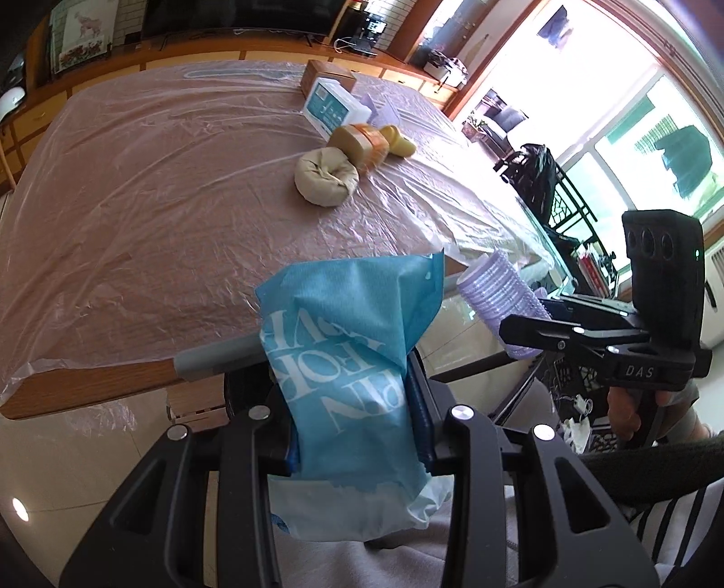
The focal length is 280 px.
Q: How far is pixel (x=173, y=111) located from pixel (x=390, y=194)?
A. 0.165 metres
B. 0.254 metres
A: B
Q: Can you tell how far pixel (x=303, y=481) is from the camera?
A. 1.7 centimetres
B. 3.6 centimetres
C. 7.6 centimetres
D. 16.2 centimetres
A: C
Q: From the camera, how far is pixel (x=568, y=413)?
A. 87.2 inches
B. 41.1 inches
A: B
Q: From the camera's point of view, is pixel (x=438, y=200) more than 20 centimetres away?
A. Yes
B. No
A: A
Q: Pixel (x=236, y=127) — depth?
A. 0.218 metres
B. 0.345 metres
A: A
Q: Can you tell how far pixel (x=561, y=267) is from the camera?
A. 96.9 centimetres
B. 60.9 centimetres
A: A
